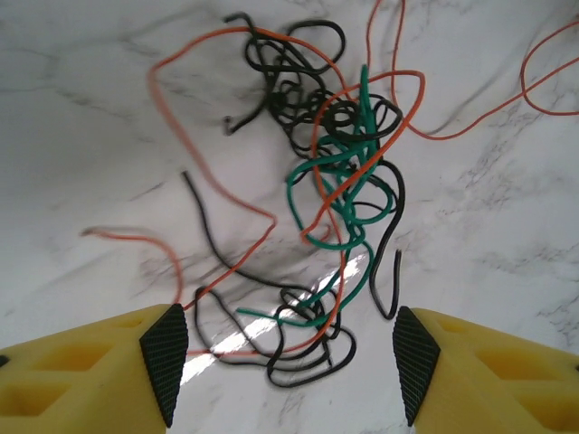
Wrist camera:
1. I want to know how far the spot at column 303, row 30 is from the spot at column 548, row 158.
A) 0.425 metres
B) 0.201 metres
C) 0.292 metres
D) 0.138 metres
B
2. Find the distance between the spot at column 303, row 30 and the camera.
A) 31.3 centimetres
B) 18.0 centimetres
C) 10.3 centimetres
B
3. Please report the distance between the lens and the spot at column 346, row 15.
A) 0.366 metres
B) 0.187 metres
B
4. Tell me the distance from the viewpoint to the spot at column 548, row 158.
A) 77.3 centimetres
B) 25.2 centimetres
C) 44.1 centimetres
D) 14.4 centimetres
B
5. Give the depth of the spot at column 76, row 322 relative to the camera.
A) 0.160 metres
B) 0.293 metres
A
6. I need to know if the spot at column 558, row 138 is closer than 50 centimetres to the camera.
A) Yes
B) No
A
